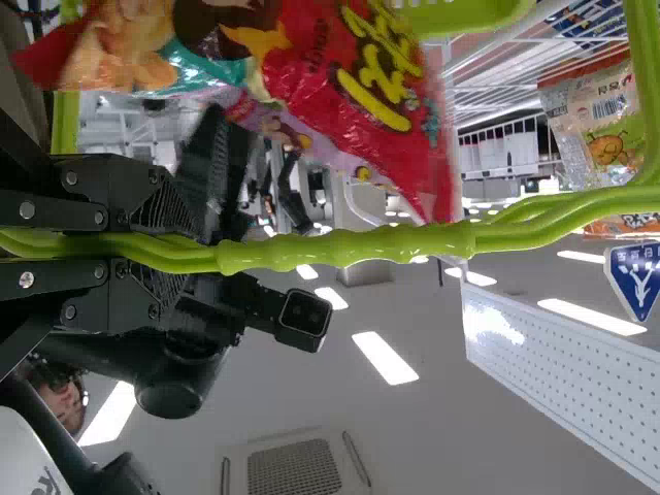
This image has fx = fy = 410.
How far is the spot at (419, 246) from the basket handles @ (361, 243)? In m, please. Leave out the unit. 0.020
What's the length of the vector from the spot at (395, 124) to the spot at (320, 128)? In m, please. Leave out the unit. 0.037
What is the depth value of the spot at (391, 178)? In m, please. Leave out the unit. 0.189
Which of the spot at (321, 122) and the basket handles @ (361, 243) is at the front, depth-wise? basket handles @ (361, 243)
